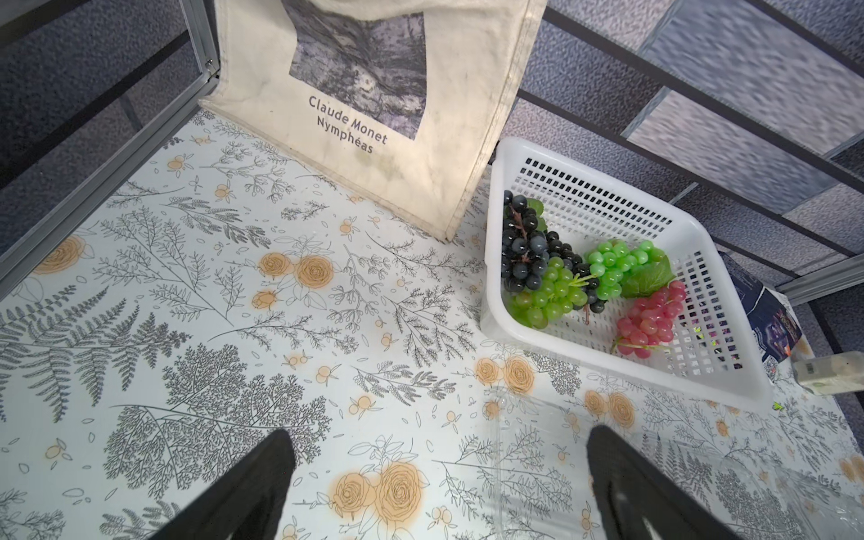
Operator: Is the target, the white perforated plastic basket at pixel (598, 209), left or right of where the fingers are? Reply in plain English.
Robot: To grasp the white perforated plastic basket at pixel (598, 209), the jaws have to slide right.
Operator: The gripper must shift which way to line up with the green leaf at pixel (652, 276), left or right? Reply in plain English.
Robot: The lateral correction needed for the green leaf at pixel (652, 276) is to the right.
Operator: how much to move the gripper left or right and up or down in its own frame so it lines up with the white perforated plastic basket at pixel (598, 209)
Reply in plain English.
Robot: The alignment correction needed for the white perforated plastic basket at pixel (598, 209) in the end effector's frame is 238 mm to the right and 41 mm down.
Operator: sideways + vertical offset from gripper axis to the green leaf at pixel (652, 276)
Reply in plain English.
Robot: To center the green leaf at pixel (652, 276) on the tool axis, the gripper moves 302 mm to the right and 113 mm down.
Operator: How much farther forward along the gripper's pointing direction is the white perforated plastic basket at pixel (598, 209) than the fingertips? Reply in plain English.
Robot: Moving straight along its axis, the tool tip reaches the level of the white perforated plastic basket at pixel (598, 209) after 373 mm.
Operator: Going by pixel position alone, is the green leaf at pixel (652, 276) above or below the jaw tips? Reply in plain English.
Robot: In the photo, the green leaf at pixel (652, 276) is above the jaw tips.
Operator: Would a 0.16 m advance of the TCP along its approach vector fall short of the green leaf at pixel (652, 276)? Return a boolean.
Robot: True
